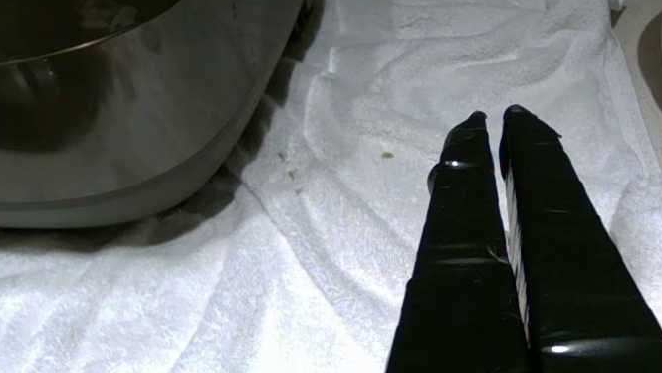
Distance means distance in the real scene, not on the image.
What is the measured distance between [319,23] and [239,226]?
21.6 centimetres

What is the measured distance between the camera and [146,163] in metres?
0.37

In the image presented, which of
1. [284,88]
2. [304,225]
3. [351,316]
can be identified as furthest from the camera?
[284,88]

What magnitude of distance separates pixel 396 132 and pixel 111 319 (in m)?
0.21

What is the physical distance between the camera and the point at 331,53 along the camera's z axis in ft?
1.72

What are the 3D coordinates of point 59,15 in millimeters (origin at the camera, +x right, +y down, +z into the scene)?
(-117, -76, 307)

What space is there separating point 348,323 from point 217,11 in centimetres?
18.8

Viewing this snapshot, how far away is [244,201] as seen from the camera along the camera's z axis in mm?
433

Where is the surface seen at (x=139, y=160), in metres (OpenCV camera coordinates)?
(-0.099, -0.015, 0.365)

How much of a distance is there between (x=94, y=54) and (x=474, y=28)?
31.3 centimetres

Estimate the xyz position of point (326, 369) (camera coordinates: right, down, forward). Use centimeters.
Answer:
(-0.1, 9.5, 34.4)

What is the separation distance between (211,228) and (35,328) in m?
0.11

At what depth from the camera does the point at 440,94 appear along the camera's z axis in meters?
0.48

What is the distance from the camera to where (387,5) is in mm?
560

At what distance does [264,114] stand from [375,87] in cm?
8.5

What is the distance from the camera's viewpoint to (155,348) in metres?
0.37

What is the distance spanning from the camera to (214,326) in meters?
0.37

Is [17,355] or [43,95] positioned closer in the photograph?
[43,95]

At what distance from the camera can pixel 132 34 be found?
32.8 centimetres

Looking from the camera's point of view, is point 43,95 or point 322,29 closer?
point 43,95

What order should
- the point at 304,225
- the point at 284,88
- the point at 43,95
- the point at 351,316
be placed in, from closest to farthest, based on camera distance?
the point at 43,95
the point at 351,316
the point at 304,225
the point at 284,88

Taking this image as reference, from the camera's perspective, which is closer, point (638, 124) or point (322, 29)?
point (638, 124)

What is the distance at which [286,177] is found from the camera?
0.44m
